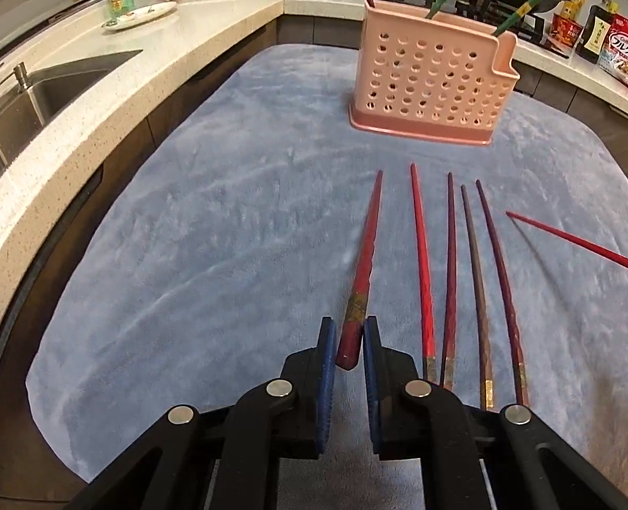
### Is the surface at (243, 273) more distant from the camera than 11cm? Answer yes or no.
yes

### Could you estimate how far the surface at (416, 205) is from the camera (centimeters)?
28.3

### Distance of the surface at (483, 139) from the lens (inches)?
13.8

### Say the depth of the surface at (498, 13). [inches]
26.2

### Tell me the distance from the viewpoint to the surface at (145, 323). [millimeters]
213

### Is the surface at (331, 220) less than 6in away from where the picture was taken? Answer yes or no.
no

